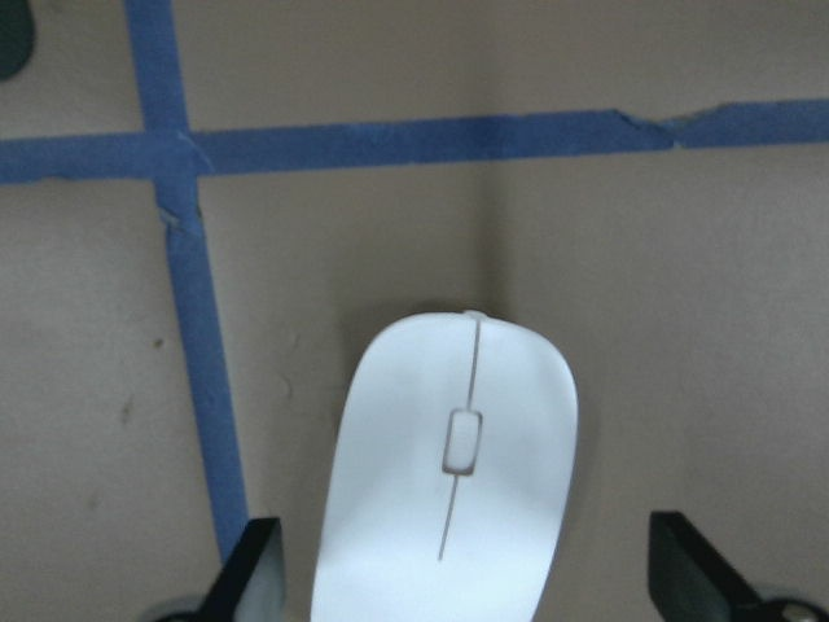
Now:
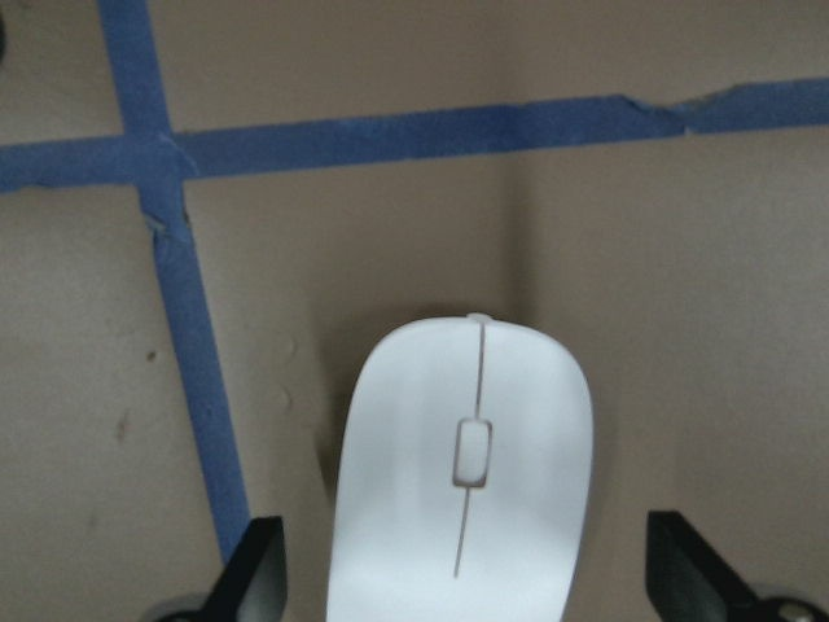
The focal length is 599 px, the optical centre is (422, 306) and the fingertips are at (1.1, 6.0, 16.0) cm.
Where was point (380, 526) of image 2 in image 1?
[373, 509]
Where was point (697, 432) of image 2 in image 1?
[678, 429]
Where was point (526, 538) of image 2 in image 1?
[511, 523]
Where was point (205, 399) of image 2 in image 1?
[208, 386]
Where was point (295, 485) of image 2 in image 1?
[292, 471]
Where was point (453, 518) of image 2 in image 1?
[440, 504]
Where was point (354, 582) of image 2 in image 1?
[347, 562]
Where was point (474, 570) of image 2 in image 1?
[458, 554]
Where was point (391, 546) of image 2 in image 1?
[384, 528]
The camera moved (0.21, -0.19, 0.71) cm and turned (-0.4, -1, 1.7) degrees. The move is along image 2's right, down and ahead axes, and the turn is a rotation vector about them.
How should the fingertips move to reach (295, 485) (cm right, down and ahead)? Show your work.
Match in image 1: (292, 471)
Lens distortion: small
With the camera's turn undone = (292, 471) rotated by (0.4, 1, -1.7) degrees = (308, 470)
Disparity in y = 470 − 485 = -15 px
Pixels from centre = 470 − 306 = 164 px
Depth = (focal length × move down − pixels from centre × move ahead) / disparity = (599 × (-0.19) − 164 × 0.71) / (-15) = (-113.81 − 116.44) / (-15) = -230.25 / (-15) = 15.3 cm
Right of the camera = (x − centre x) × depth / focal length = (295 − 422) × 15.3 / 599 = -3.2 cm
Down from the camera = (y − centre y) × depth / focal length = (485 − 306) × 15.3 / 599 = 4.6 cm
From the fingertips = (right, down, depth) − fingertips = (-3.2, 4.6, 15.3) − (1.1, 6.0, 16.0) = (-4.3, -1.4, -0.7) cm
Would closing now pinch that exact spot? maybe
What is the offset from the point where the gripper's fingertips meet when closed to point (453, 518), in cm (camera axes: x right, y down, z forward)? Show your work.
Match in image 1: (440, 504)
Lens distortion: small
With the camera's turn undone = (440, 504) rotated by (0.4, 1, -1.7) degrees = (456, 499)
Disparity in y = 499 − 518 = -19 px
Pixels from centre = 499 − 306 = 193 px
Depth = (focal length × move down − pixels from centre × move ahead) / disparity = (599 × (-0.19) − 193 × 0.71) / (-19) = (-113.81 − 137.03) / (-19) = -250.84 / (-19) = 13.2 cm
Right of the camera = (x − centre x) × depth / focal length = (453 − 422) × 13.2 / 599 = 0.7 cm
Down from the camera = (y − centre y) × depth / focal length = (518 − 306) × 13.2 / 599 = 4.7 cm
From the fingertips = (right, down, depth) − fingertips = (0.7, 4.7, 13.2) − (1.1, 6.0, 16.0) = (-0.4, -1.3, -2.8) cm
Would closing now pinch that exact spot? maybe
